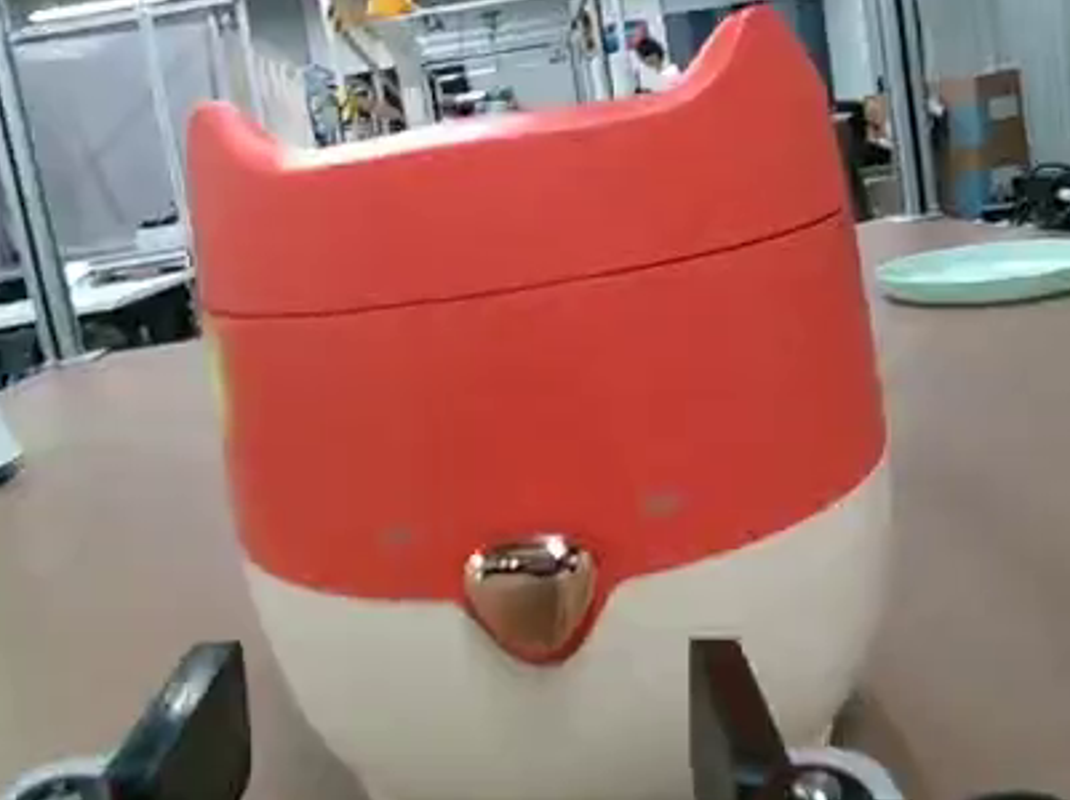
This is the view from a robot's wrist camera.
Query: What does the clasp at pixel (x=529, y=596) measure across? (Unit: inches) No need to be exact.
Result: Close to 1 in.
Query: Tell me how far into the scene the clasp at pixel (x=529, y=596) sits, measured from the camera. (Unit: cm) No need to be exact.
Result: I'd say 20 cm.
